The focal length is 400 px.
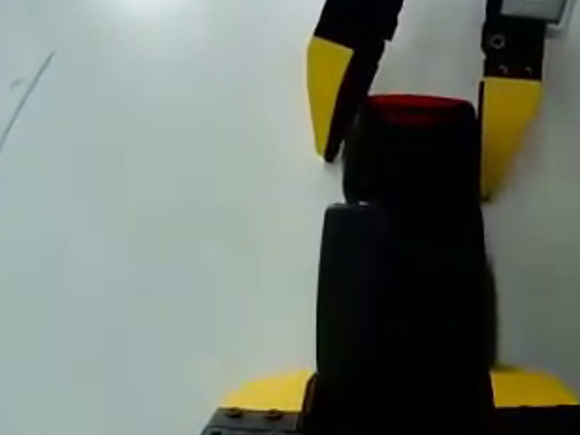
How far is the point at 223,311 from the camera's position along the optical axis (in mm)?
149

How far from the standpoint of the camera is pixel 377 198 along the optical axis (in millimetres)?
130

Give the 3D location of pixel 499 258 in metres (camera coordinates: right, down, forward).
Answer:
(0.074, 0.016, 0.129)

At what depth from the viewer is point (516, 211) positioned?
0.441ft

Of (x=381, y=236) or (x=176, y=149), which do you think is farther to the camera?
(x=176, y=149)

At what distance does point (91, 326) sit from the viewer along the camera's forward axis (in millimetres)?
162

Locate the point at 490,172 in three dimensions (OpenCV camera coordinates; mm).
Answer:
(71, -16, 129)

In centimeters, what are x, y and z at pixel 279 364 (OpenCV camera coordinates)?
(-0.6, 5.1, 13.5)

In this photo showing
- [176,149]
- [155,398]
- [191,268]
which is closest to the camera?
[155,398]

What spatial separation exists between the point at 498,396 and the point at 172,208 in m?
0.15

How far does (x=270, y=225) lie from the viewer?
0.527 ft

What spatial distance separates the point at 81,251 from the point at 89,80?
0.458 feet

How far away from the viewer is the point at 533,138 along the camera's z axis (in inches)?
5.74

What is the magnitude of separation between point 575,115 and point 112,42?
31.6 centimetres

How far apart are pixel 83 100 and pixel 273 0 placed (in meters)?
0.15

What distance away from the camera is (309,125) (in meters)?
0.18

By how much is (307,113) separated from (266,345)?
4.12 inches

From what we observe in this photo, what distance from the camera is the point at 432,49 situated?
184mm

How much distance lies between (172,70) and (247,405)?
0.20 metres

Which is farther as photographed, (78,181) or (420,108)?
(78,181)

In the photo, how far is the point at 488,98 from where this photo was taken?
11.7 centimetres

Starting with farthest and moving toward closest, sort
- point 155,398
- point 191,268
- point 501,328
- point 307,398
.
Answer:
point 191,268 > point 155,398 > point 501,328 > point 307,398

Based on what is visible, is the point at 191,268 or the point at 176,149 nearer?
the point at 191,268
